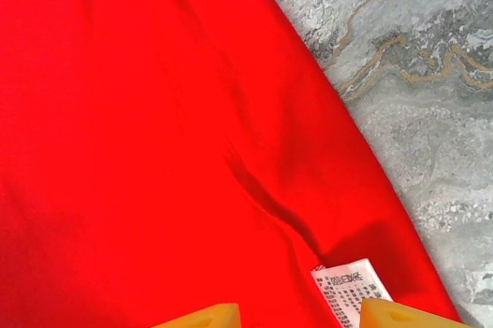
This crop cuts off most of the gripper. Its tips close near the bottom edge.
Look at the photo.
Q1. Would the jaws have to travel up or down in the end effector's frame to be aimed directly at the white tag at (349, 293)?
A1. Down.

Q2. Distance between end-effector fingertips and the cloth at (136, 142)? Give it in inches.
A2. About 5.0 in.

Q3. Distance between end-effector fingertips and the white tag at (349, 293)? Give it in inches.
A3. About 2.0 in.

